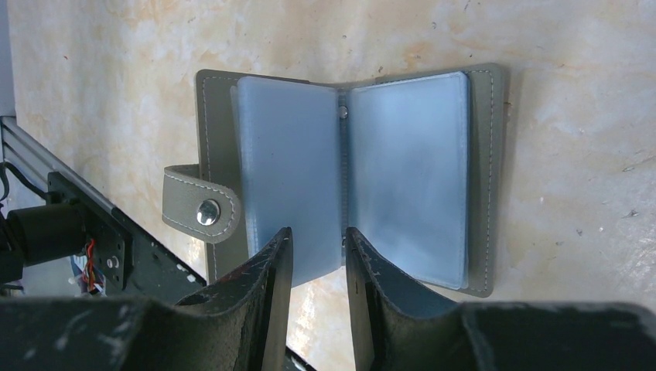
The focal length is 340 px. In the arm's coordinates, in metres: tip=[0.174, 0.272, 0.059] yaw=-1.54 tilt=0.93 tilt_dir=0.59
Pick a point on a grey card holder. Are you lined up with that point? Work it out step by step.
Grey card holder: at (370, 156)
Spot straight below the gripper: (360, 219)
Offset right in the image ≈ 0.006 m
Offset up in the image ≈ 0.034 m
Image right, in the arm's axes = (cos(yaw), sin(yaw)) = (cos(-1.54), sin(-1.54)) = (0.031, -1.000)
Image up, in the arm's axes = (-sin(yaw), cos(yaw)) = (1.000, 0.031)
Move = offset right × image right + offset up × image up = 0.006 × (0.031, -1.000) + 0.034 × (1.000, 0.031) = (0.034, -0.005) m
Goal = tip + move = (0.174, 0.272) + (0.034, -0.005) = (0.208, 0.267) m
Length of the move = √(0.034² + (-0.005)²) = 0.034 m
Lined up (within 0.02 m)? 0.034 ≥ 0.02, so no
